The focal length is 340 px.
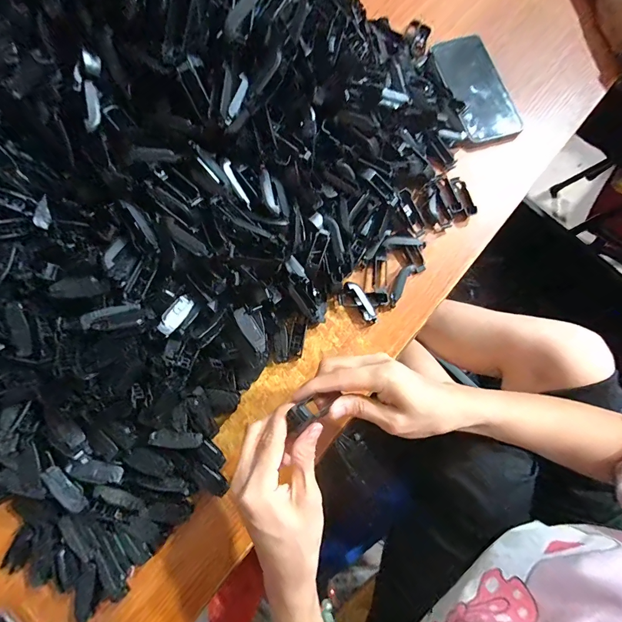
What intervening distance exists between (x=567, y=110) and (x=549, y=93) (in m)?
0.044

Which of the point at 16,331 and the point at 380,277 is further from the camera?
the point at 380,277

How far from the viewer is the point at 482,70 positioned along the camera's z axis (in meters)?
0.454

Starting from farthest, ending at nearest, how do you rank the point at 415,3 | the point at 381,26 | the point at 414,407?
the point at 415,3, the point at 381,26, the point at 414,407

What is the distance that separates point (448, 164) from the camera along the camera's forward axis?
43.1 cm

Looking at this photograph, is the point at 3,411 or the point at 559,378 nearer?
the point at 3,411

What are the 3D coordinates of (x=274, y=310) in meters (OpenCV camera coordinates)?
(-0.039, -0.001, 0.361)

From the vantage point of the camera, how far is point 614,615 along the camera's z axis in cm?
18.3

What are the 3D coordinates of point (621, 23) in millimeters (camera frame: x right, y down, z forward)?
(414, -384, 451)

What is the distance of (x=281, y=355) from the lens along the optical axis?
1.195 ft

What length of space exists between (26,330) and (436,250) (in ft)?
1.407

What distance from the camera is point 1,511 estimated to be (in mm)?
339

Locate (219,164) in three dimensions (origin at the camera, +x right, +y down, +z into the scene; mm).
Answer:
(-88, -141, 326)

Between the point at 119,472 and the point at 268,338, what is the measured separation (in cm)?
18.7

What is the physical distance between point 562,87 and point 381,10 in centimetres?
28.0

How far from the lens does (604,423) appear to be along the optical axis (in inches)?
12.10

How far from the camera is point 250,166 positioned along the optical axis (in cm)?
33.2

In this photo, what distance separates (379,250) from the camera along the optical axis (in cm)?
40.0

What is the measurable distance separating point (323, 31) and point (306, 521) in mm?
446

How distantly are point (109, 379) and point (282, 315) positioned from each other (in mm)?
173

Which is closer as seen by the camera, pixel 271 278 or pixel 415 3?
pixel 271 278

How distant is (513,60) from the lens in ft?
1.642

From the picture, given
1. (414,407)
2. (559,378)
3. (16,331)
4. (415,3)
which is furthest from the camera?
(415,3)
